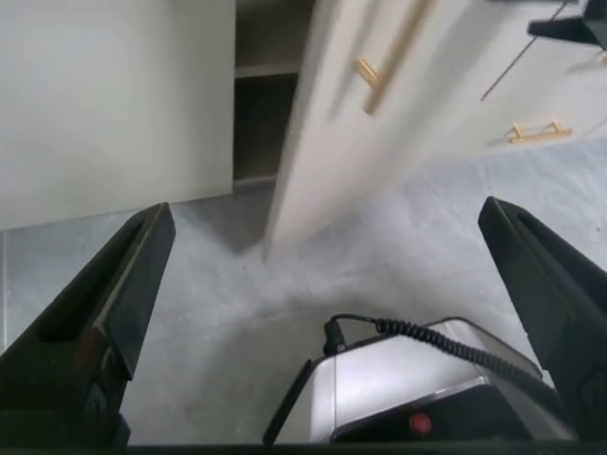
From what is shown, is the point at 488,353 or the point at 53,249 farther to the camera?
the point at 53,249

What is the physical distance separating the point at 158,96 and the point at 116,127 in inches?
2.82

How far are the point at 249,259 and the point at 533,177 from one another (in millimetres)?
726

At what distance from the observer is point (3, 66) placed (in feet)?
1.240

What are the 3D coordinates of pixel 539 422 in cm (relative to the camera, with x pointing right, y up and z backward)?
(33.6, -27.8, -58.3)

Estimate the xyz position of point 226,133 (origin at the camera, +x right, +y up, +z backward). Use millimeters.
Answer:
(-105, 130, -574)

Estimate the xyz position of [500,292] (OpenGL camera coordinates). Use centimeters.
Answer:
(44.0, -14.6, -92.5)

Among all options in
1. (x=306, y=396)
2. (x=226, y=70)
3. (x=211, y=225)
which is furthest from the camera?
(x=211, y=225)

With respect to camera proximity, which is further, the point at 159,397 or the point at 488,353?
the point at 159,397

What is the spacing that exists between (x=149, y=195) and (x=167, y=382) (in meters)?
0.328

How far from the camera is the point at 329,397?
1.761 feet

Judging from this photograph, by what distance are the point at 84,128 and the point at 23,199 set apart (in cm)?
19.3

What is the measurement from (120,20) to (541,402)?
70.6 cm

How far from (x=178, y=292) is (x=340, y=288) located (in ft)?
1.050

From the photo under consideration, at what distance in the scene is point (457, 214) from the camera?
967 mm

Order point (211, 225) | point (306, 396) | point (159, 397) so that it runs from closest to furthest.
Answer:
point (306, 396) < point (159, 397) < point (211, 225)

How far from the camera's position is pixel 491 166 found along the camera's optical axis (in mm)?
1009

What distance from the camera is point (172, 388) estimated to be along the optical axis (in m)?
0.717

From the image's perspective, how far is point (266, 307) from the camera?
0.806 metres

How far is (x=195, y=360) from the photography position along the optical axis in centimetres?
74.2

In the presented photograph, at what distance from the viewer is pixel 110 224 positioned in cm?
80.1

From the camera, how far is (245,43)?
0.497m

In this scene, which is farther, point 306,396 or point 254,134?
point 254,134
